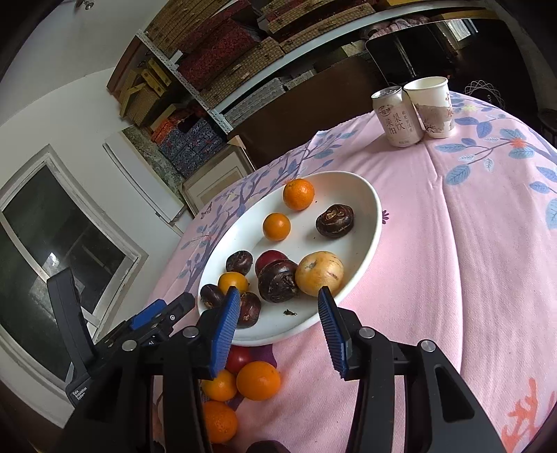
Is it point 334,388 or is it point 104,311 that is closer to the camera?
point 334,388

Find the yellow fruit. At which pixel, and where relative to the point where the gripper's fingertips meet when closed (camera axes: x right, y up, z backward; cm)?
[319, 272], offset (3.0, 0.9, -3.8)

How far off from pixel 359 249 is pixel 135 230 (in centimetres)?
143.6

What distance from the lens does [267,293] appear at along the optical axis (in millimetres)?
191

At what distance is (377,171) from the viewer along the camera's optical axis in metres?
0.28

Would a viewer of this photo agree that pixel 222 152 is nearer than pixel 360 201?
No

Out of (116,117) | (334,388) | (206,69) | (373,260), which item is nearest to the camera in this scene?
(334,388)

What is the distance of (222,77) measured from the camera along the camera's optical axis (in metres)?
0.89

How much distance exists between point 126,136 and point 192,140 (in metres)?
0.55

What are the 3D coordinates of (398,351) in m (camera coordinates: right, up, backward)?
(0.048, -0.047, -0.069)

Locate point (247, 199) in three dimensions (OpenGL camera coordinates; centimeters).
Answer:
(-7.9, 9.2, -51.0)

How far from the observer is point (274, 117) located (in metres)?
1.02

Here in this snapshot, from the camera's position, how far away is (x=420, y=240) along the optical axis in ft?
0.55

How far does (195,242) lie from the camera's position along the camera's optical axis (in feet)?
1.75

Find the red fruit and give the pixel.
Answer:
(270, 259)

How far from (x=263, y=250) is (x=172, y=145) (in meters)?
1.48

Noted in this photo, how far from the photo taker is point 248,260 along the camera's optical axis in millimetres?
278

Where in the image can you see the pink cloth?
(470, 279)

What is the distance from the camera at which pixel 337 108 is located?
892 millimetres

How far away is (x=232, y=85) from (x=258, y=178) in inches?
31.02
